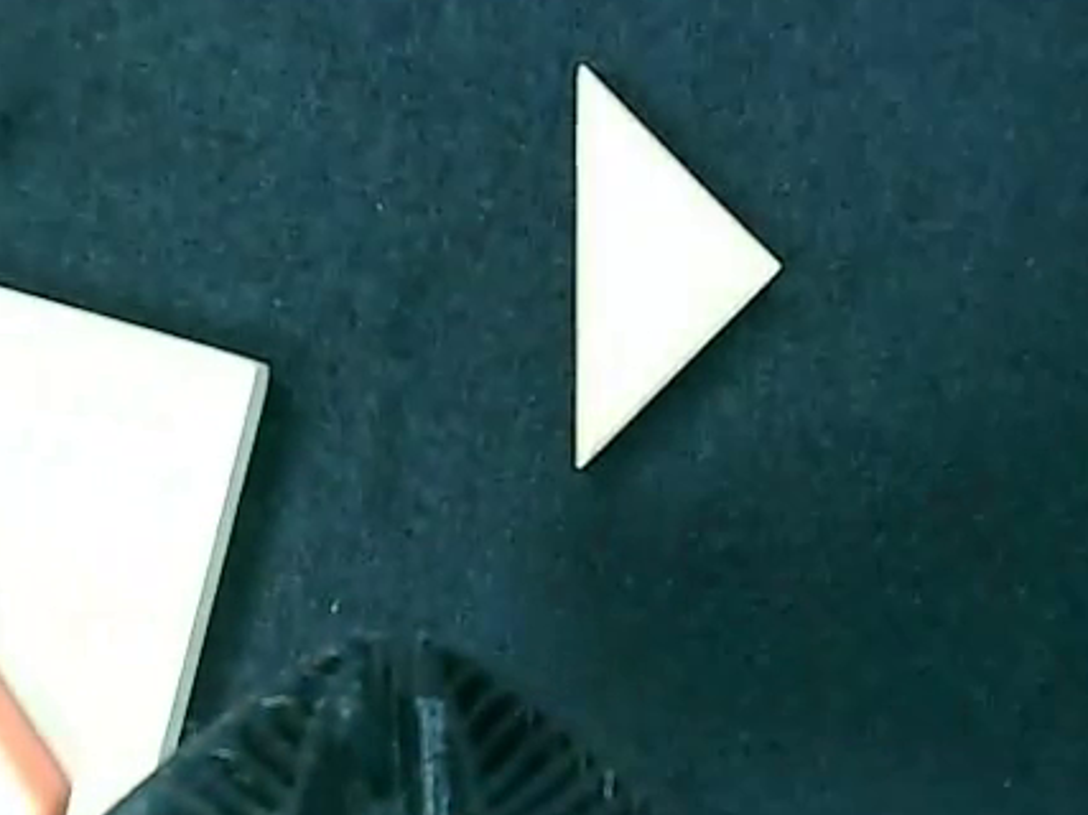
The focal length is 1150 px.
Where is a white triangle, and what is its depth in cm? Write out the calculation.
Position in the image: (668, 266)
Endpoints: (577, 267), (778, 267)
Size in pixels = 778 - 577 = 201 px
Physical size ≈ 2.4 cm
Depth = focal length · physical size / size in pixels = 1150 · 2.4 / 201 = 13.7 cm
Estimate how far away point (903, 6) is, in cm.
14.5
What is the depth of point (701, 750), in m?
0.155
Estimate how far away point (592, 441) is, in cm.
14.4
